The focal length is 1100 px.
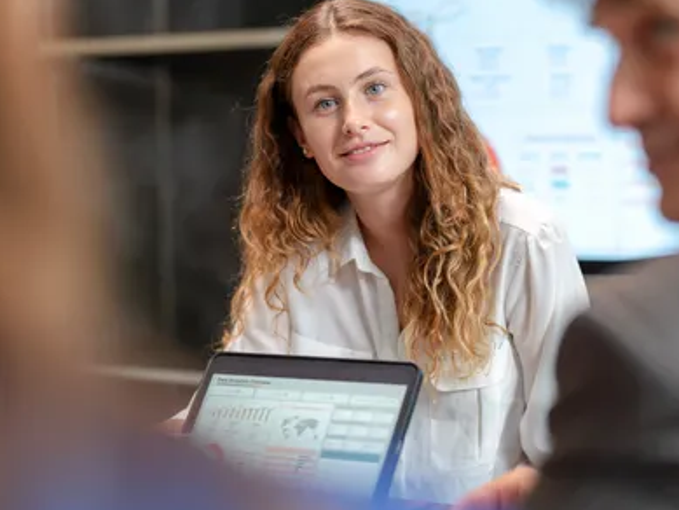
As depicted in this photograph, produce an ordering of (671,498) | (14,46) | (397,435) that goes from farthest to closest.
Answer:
(397,435)
(671,498)
(14,46)

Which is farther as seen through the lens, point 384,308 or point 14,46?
point 384,308

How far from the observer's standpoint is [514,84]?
7.19ft

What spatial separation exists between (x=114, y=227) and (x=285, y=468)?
0.75 m

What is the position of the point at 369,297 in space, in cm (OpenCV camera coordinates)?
(4, 6, 160)

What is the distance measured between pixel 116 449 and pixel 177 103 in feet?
8.28

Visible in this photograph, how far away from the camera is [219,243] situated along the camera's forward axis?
9.13 feet

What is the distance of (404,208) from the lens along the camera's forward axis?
1.64 metres

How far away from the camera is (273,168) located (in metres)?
1.70

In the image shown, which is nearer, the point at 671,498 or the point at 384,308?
the point at 671,498

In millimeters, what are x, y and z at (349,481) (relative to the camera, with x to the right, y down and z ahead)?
(10, 213, 1042)

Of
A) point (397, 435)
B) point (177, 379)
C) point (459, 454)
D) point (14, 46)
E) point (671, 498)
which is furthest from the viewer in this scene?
point (177, 379)

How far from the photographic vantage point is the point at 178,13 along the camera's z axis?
2.73 metres

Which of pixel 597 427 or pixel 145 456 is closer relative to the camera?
pixel 145 456

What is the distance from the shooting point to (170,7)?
273 centimetres

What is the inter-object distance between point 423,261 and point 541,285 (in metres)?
0.17

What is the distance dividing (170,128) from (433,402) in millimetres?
1501

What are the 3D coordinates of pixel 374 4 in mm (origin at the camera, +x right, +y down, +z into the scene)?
(52, -375, 1654)

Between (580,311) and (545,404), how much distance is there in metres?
0.95

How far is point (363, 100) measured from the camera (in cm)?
157

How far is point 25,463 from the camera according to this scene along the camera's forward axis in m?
0.32

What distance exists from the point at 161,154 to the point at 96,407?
2.54 m

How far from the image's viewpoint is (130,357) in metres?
0.39
